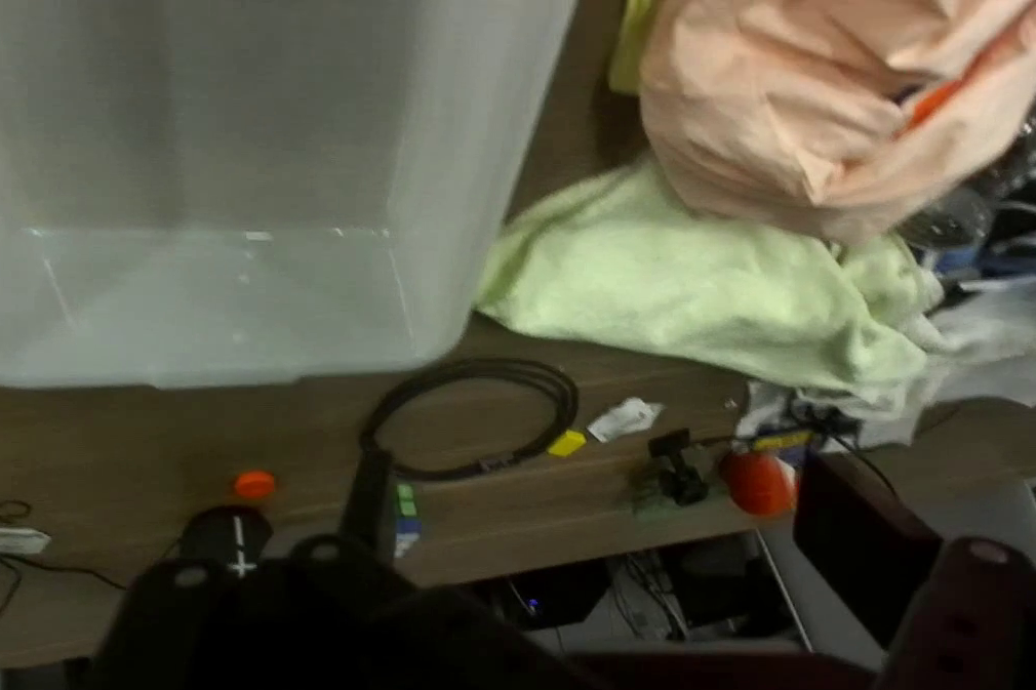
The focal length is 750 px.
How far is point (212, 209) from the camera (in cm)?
43.9
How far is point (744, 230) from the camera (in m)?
0.55
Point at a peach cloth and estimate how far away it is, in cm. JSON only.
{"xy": [782, 113], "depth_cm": 37.7}
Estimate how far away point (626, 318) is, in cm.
57.5
